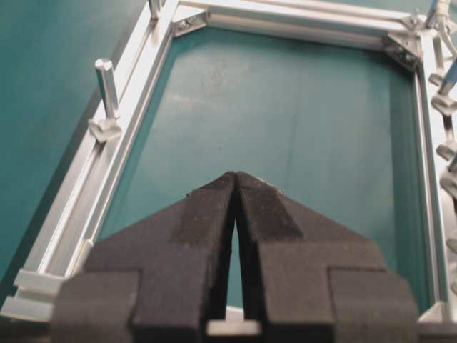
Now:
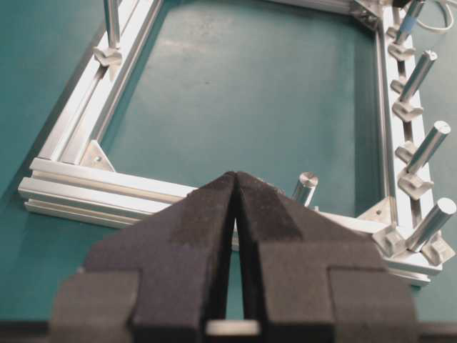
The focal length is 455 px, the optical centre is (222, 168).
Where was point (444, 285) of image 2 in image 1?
out of view
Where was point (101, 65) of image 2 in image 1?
[97, 141]
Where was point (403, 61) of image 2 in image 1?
[449, 116]
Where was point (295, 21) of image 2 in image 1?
[320, 61]
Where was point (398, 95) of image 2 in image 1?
[446, 161]
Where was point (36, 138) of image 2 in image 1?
[26, 231]
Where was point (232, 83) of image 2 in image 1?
[249, 147]
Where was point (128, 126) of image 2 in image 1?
[131, 210]
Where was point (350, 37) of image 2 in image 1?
[385, 79]
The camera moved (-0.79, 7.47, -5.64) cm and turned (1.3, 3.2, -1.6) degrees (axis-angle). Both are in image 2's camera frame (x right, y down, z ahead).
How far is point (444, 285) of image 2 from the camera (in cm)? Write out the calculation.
Match in image 1: out of view, so can't triangulate
Estimated depth ≈ 33.6 cm
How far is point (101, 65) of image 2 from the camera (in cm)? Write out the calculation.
Match in image 1: (97, 141)
Lens distortion: small
Without the rotation = (97, 141) rotated by (-1.3, -3.2, 1.6) degrees = (70, 147)
Parallax in y = 147 − 65 = 82 px
Pixels from centre = 147 − 168 = -21 px
Depth = (focal length × move down − pixels from centre × move ahead) ÷ parallax = (455 × 7.47 − (-21) × (-5.64)) ÷ 82 = (3398.85 − 118.44) ÷ 82 = 3280.41 ÷ 82 = 40.0 cm
